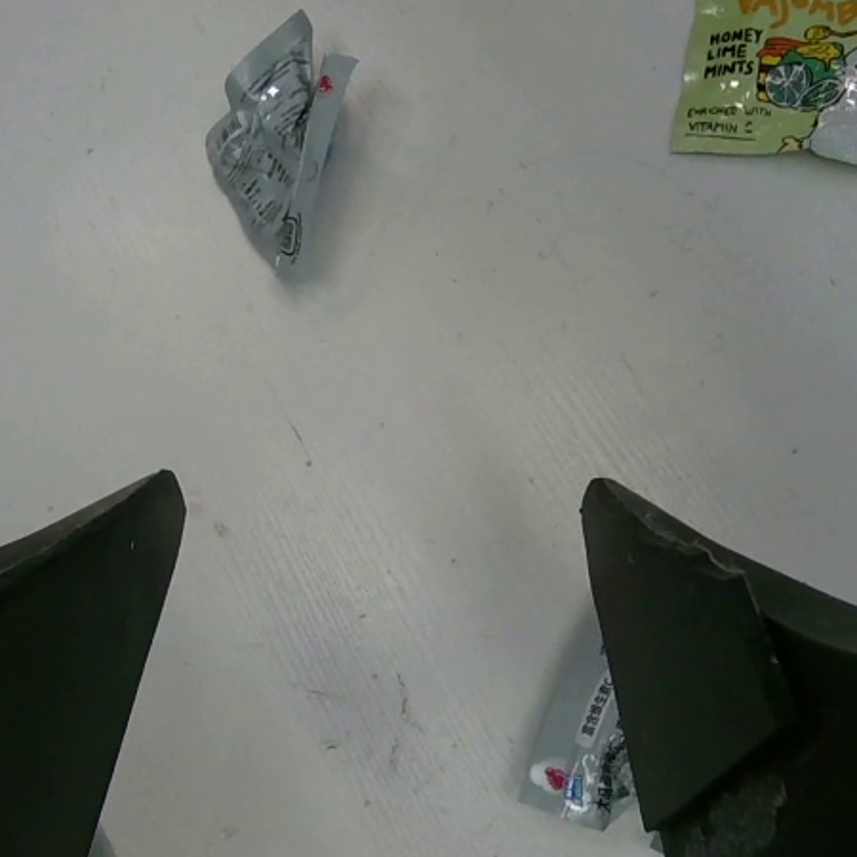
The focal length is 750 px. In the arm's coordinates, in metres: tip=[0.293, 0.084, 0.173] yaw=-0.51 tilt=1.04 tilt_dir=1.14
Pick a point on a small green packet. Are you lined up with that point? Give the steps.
Small green packet: pixel (802, 25)
Going straight down, the gripper lands at: (447, 510)
Gap right in the image: about 0.144 m
Gap up in the image: about 0.194 m
Image right, in the arm's axes = (cos(yaw), sin(yaw)) = (cos(-0.51), sin(-0.51)) = (0.873, -0.488)
Image up, in the arm's axes = (-sin(yaw), cos(yaw)) = (0.488, 0.873)
Move = gap right * image right + gap up * image up = 0.144 * (0.873, -0.488) + 0.194 * (0.488, 0.873) = (0.220, 0.099) m
Target = tip + move = (0.293, 0.084) + (0.220, 0.099) = (0.513, 0.183) m
Distance to move = sqrt(0.220^2 + 0.099^2) = 0.241 m
Lined up (within 0.02 m)? 0.241 >= 0.02, so no
